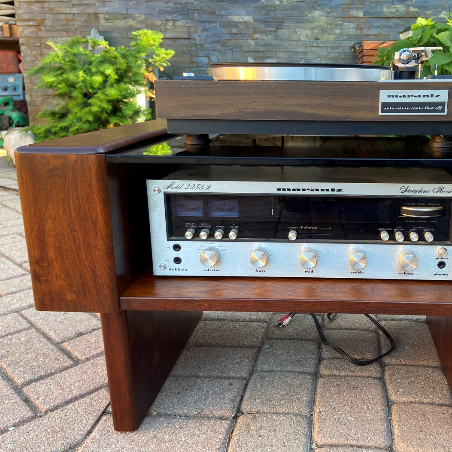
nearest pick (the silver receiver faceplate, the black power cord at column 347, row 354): silver receiver faceplate
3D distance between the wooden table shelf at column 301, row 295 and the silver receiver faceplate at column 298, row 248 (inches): 2.9
